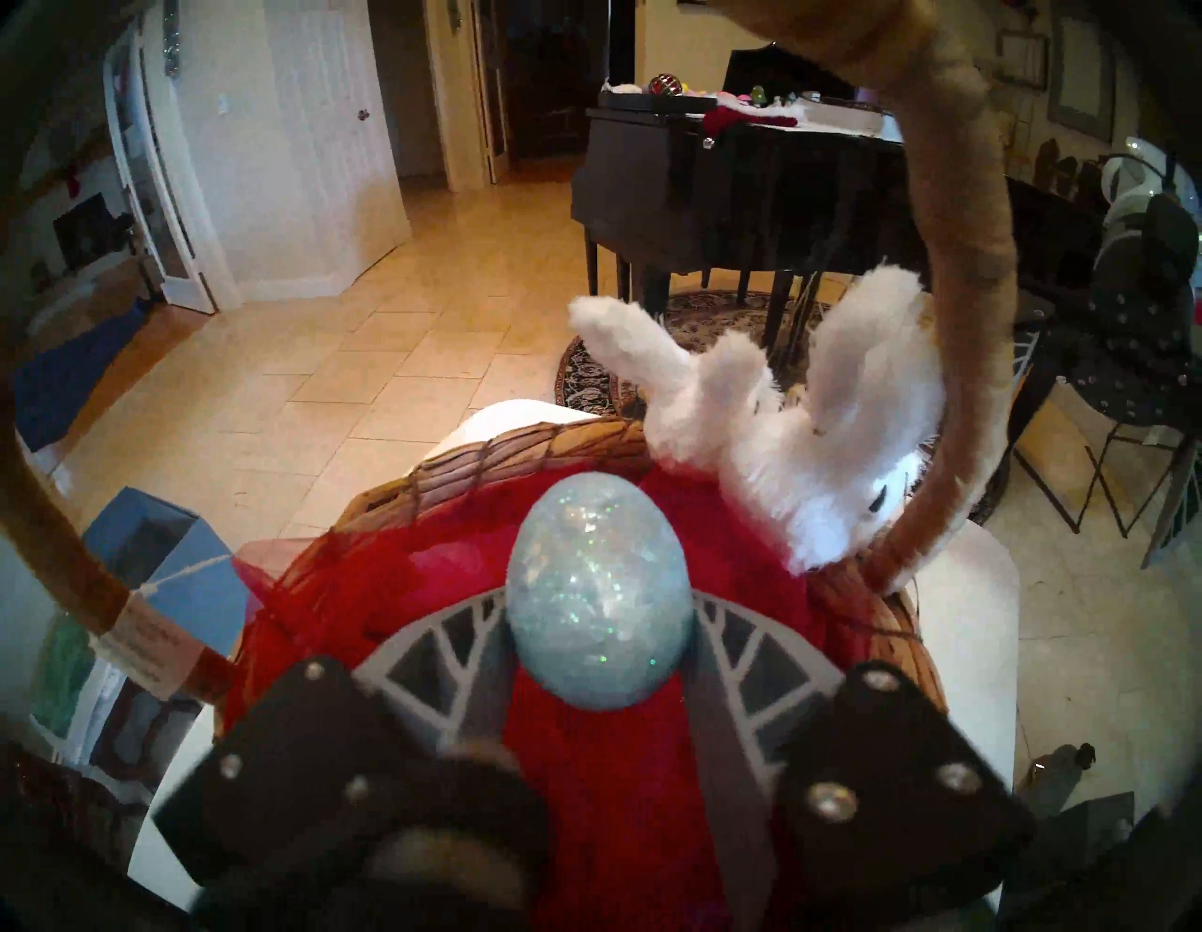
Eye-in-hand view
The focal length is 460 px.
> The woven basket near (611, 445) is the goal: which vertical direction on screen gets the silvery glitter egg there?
up
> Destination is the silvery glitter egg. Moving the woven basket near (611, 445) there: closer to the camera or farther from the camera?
closer
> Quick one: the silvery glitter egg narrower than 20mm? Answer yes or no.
no
